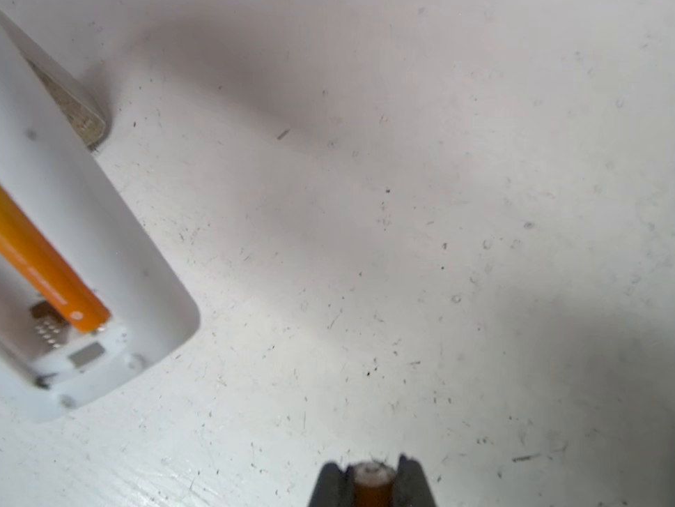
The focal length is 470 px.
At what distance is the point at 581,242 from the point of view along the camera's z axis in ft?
0.701

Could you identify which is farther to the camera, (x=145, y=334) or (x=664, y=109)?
(x=664, y=109)

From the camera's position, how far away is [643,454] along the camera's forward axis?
0.188 meters

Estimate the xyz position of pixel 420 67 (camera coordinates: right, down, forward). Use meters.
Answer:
(0.047, -0.098, 0.254)

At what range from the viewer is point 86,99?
0.897 ft

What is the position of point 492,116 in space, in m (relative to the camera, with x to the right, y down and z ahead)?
(0.082, -0.068, 0.238)

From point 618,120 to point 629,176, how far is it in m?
0.030

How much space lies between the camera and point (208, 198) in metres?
0.258

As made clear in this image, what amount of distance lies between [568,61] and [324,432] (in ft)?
0.705

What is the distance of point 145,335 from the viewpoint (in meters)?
0.126

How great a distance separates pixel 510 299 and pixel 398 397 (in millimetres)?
66

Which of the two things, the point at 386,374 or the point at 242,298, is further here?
the point at 242,298

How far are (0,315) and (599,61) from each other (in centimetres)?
27.1

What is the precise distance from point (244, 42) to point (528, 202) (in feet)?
0.618

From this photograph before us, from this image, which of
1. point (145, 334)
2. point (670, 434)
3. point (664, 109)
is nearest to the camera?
point (145, 334)

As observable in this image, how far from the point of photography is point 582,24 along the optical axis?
0.242m

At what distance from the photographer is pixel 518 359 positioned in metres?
0.207

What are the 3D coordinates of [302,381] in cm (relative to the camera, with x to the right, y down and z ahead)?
(-1.5, 5.4, 22.3)

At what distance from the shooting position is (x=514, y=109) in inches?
9.34

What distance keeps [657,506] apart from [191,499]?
192 millimetres

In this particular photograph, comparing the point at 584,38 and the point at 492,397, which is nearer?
the point at 492,397

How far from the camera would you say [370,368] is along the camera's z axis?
21.8 cm

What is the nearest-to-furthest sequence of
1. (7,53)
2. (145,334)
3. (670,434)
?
(7,53), (145,334), (670,434)
